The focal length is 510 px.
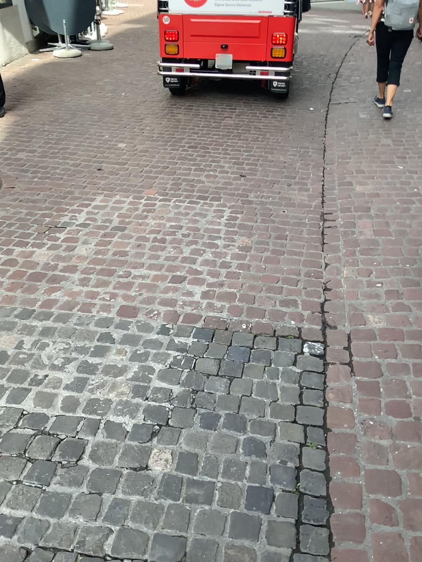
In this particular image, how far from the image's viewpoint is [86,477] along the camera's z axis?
1.68 metres

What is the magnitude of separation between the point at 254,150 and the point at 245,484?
3573mm

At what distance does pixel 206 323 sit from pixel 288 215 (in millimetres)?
1378

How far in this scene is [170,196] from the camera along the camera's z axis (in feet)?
12.4

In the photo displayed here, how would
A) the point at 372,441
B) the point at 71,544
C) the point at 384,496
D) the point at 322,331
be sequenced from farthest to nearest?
the point at 322,331, the point at 372,441, the point at 384,496, the point at 71,544

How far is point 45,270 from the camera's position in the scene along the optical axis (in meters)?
2.87

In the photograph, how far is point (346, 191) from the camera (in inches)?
152

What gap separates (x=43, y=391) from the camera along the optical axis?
2.03 m

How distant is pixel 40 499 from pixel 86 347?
2.54 ft

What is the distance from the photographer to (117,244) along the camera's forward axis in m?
3.13

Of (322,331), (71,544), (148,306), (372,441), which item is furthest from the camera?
(148,306)

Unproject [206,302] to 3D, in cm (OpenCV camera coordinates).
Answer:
(-2, 11, 260)

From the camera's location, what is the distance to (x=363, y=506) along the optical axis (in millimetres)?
1606

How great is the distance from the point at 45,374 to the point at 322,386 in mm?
1142

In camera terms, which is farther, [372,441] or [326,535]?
[372,441]

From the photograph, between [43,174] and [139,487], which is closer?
[139,487]

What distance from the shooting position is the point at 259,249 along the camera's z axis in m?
3.09

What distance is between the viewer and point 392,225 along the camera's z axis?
3325mm

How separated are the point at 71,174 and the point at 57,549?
3.25 meters

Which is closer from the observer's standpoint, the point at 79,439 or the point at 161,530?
the point at 161,530

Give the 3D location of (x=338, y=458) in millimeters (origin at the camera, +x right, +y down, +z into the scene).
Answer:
(443, 614, 1771)

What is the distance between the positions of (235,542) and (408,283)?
172 centimetres

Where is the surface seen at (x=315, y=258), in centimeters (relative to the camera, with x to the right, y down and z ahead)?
(60, -13, 298)
